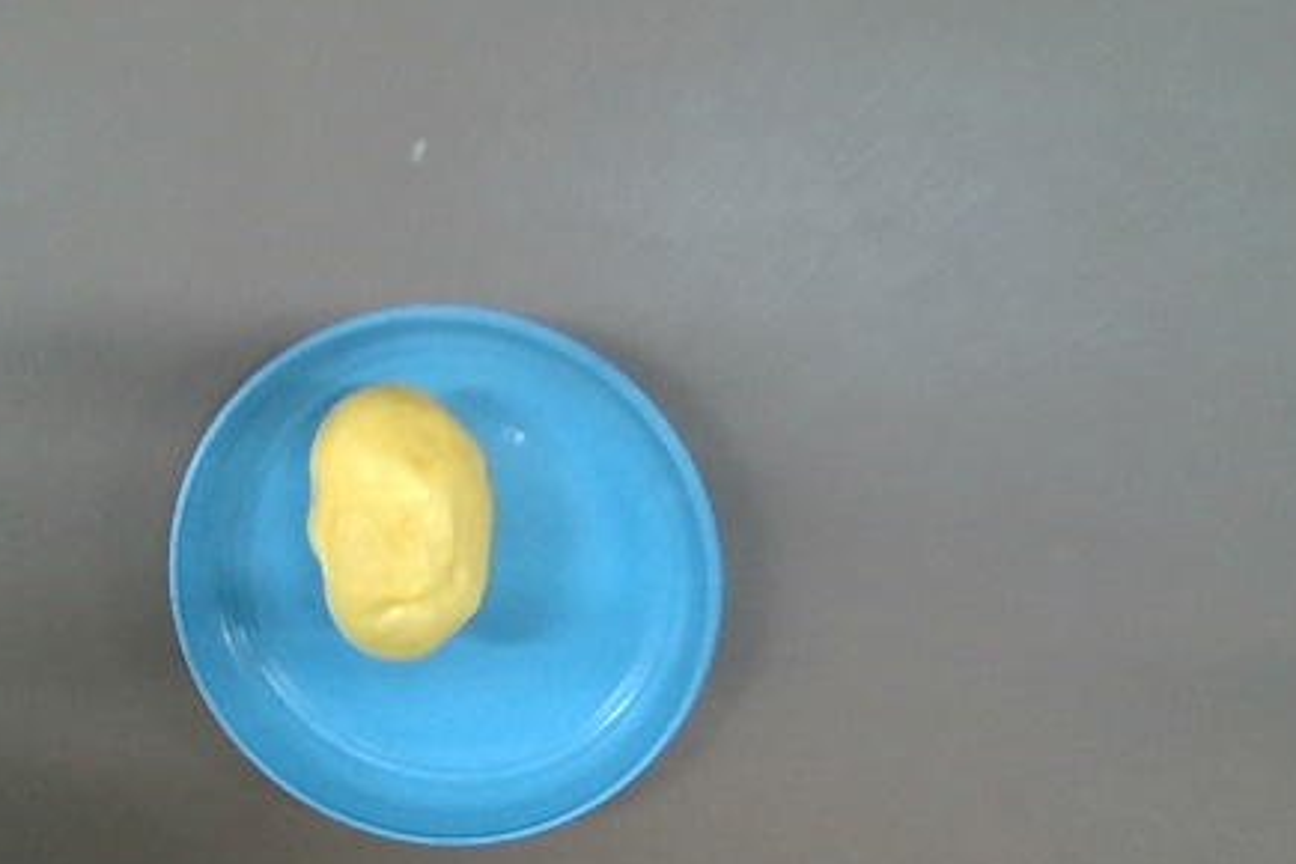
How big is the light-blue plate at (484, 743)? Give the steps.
True size ≈ 19.9 cm
Edge pixels: (171, 576), (719, 576)
Size in pixels = 719 - 171 = 548 px
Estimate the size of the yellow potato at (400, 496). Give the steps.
True size ≈ 9.1 cm
Edge pixels: (393, 660), (406, 389)
Size in pixels = sqrt((406 - 393)^2 + (660 - 389)^2) = 271 px
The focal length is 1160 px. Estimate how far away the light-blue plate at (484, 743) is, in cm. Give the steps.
Distance from the camera = focal length * true size / size in pixels = 1160 * 19.9 / 548 = 42.1 cm
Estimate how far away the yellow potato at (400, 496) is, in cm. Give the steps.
Distance from the camera = focal length * true size / size in pixels = 1160 * 9.1 / 271 = 39.0 cm
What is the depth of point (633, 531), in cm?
42.3
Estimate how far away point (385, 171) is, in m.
0.407
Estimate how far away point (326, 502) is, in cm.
37.9
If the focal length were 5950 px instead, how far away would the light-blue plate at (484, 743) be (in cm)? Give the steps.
Distance from the camera = focal length * true size / size in pixels = 5950 * 19.9 / 548 = 216.1 cm
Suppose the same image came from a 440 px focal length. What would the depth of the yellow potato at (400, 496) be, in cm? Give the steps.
Distance from the camera = focal length * true size / size in pixels = 440 * 9.1 / 271 = 14.8 cm
